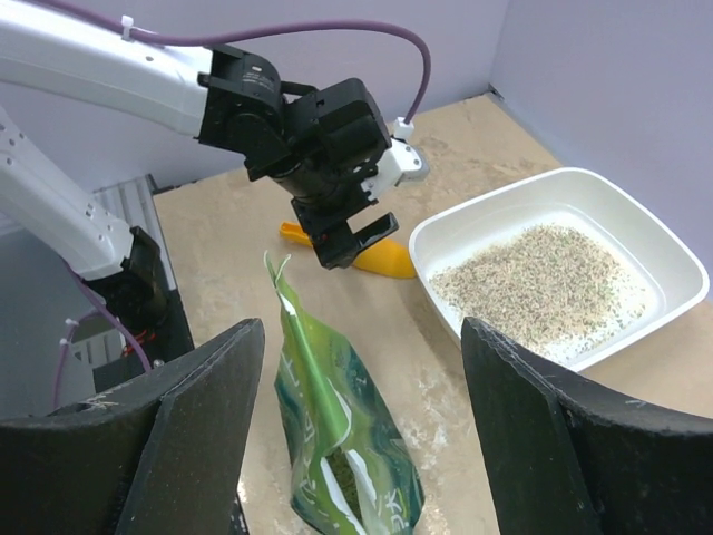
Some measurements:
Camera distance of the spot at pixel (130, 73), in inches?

12.3in from the camera.

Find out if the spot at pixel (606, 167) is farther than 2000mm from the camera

no

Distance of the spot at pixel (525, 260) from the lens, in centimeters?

The camera is 67.5cm from the spot at pixel (525, 260).

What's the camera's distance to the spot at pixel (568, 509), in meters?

The depth is 0.071m.

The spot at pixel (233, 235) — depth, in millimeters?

It's 710mm away.

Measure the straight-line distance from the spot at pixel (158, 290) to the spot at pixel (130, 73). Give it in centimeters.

~31.9cm

